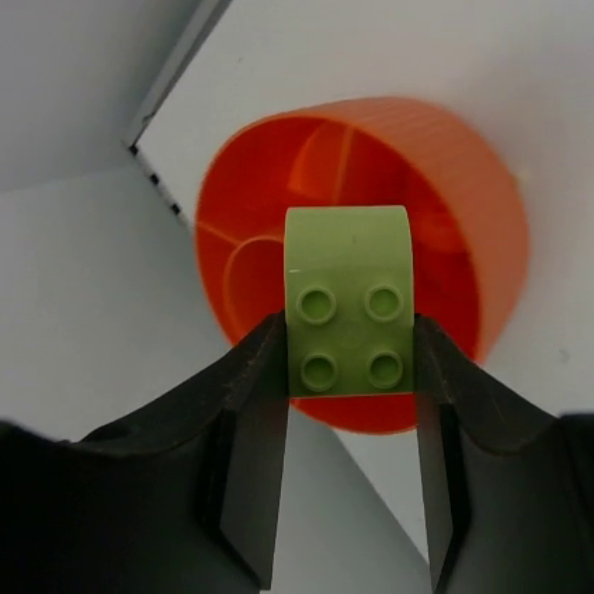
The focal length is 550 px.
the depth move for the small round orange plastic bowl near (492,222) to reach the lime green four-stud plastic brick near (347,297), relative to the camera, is closer
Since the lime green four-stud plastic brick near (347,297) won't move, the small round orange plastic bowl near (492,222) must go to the left in the image to meet it.
